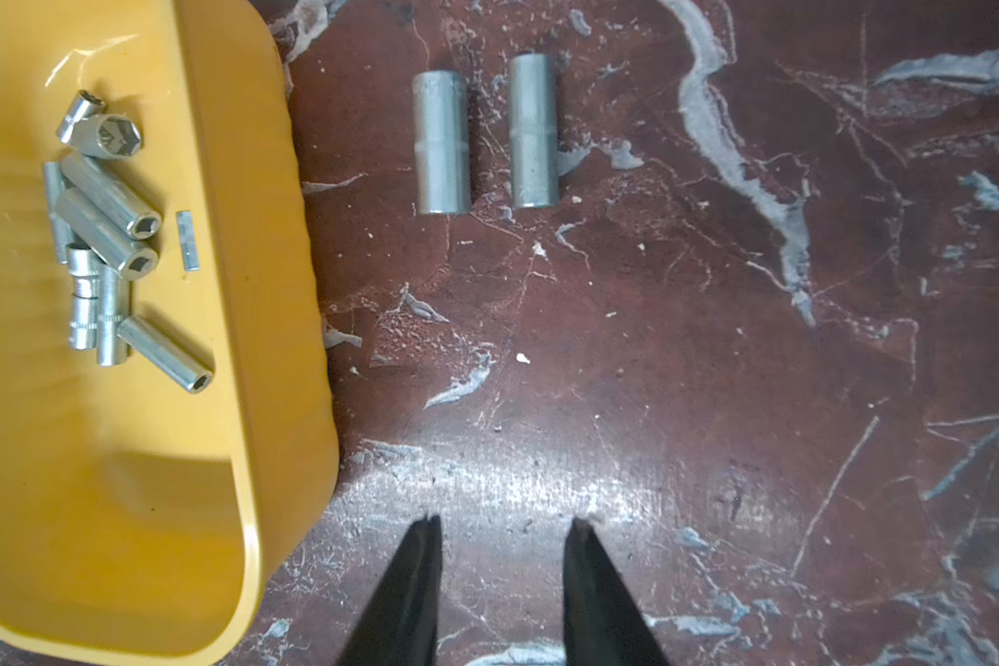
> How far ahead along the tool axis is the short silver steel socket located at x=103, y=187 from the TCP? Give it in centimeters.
Something like 14.4 centimeters.
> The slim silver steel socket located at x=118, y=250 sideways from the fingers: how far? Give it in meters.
Should be 0.171 meters to the left.
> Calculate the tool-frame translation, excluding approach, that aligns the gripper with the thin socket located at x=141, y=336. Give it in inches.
In the gripper frame, pointing the fingers straight at the thin socket located at x=141, y=336 calls for a shift of 6.6 inches to the left and 1.4 inches down.
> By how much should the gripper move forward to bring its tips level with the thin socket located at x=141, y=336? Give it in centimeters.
12.2 centimeters.
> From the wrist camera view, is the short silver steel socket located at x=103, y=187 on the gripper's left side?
yes
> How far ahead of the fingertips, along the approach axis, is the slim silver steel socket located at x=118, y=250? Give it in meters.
Approximately 0.131 meters.
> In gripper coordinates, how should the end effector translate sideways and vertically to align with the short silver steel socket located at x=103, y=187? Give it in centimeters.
The gripper should go 17.9 centimeters to the left and 2.4 centimeters up.
